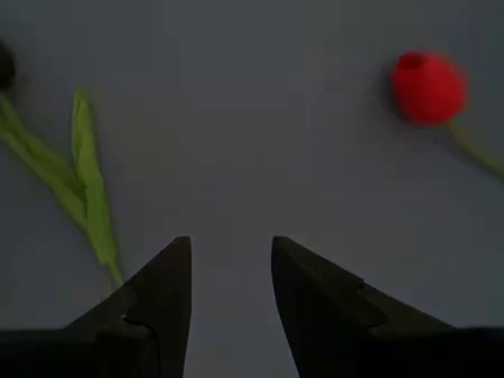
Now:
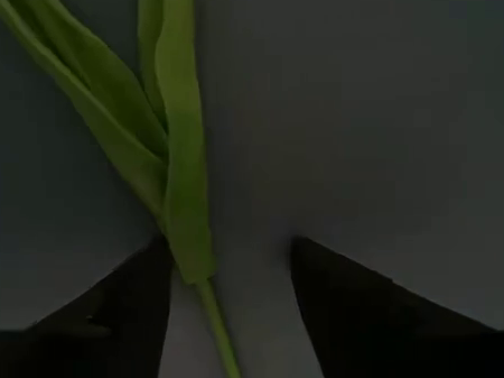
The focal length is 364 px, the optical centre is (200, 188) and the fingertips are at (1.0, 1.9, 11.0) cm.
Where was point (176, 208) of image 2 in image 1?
[93, 221]
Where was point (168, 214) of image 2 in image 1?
[89, 225]
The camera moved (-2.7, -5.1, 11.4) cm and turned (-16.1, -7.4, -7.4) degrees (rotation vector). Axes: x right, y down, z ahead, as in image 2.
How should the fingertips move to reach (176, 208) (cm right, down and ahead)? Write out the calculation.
Same point in image 1: (93, 221)
Lens distortion: small
Corrected for the turn = (93, 221) rotated by (16.1, 7.4, 7.4) degrees = (144, 107)
Disparity in y = 107 - 208 = -101 px
Pixels from centre = 107 - 188 = -81 px
Depth = (focal length × move down - pixels from centre × move ahead) / disparity = (364 × (-5.1) - (-81) × 11.4) / (-101) = (-1856.4 - (-923.4)) / (-101) = -933 / (-101) = 9.2 cm
Right of the camera = (x - centre x) × depth / focal length = (176 - 200) × 9.2 / 364 = -0.6 cm
Down from the camera = (y - centre y) × depth / focal length = (208 - 188) × 9.2 / 364 = 0.5 cm
From the fingertips = (right, down, depth) - fingertips = (-0.6, 0.5, 9.2) - (1.0, 1.9, 11.0) = (-1.6, -1.4, -1.8) cm
Would the fingertips close on that exact spot? no
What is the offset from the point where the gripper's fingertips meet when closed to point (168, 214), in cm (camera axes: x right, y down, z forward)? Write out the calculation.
Same point in image 1: (89, 225)
Lens distortion: small
Corrected for the turn = (89, 225) rotated by (16.1, 7.4, 7.4) degrees = (140, 111)
Disparity in y = 111 - 214 = -103 px
Pixels from centre = 111 - 188 = -77 px
Depth = (focal length × move down - pixels from centre × move ahead) / disparity = (364 × (-5.1) - (-77) × 11.4) / (-103) = (-1856.4 - (-877.8)) / (-103) = -978.6 / (-103) = 9.5 cm
Right of the camera = (x - centre x) × depth / focal length = (168 - 200) × 9.5 / 364 = -0.8 cm
Down from the camera = (y - centre y) × depth / focal length = (214 - 188) × 9.5 / 364 = 0.7 cm
From the fingertips = (right, down, depth) - fingertips = (-0.8, 0.7, 9.5) - (1.0, 1.9, 11.0) = (-1.8, -1.2, -1.5) cm
Would the fingertips close on that exact spot? maybe
